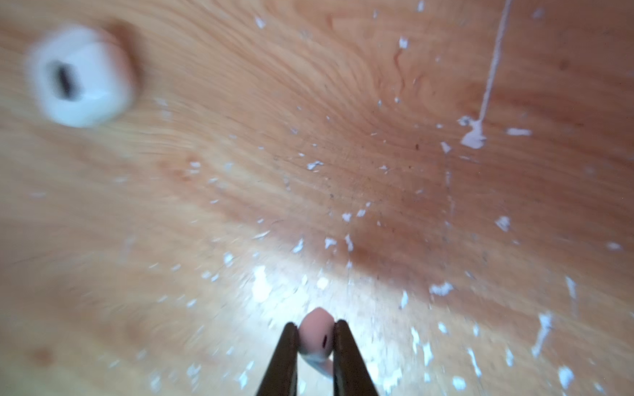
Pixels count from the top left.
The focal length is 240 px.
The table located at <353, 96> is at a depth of 13 centimetres.
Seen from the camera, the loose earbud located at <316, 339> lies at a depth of 9 centimetres.
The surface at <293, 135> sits 14 centimetres from the camera.
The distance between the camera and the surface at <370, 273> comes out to 14 centimetres.
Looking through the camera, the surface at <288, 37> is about 13 centimetres away.
